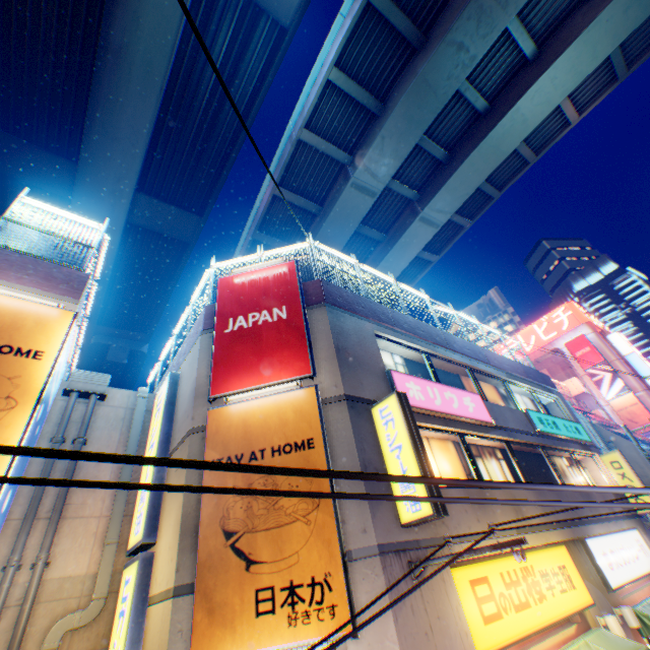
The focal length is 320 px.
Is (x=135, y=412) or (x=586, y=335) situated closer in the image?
(x=135, y=412)

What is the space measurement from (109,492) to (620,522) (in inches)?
702

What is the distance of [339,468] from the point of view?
6.68 m

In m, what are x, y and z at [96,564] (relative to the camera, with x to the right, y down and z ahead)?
(-5.65, 5.92, 8.05)

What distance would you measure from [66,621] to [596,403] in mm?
52885

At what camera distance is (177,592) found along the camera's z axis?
5.85 m

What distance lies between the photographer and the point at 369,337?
983 cm

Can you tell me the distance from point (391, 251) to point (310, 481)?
19.3 m

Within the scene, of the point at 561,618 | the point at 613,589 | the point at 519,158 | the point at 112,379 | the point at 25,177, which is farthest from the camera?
the point at 112,379

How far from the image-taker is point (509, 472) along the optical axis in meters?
11.1

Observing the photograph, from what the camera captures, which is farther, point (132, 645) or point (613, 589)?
point (613, 589)

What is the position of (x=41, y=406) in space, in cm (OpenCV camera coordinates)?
(-579, 167, 662)

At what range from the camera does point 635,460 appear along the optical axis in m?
23.0

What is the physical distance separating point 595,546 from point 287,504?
11.0m

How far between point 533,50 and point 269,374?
2065 cm

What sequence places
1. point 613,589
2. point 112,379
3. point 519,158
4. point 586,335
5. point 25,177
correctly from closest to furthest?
point 613,589 → point 25,177 → point 519,158 → point 112,379 → point 586,335

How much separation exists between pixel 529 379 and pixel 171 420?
16.2 m

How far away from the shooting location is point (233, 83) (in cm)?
1666

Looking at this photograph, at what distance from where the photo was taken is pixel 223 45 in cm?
1552

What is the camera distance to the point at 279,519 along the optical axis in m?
6.11

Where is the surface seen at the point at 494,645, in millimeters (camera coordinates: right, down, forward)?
(3179, 6023, 6109)

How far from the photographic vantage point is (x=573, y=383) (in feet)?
141

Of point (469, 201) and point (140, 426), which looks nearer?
point (140, 426)
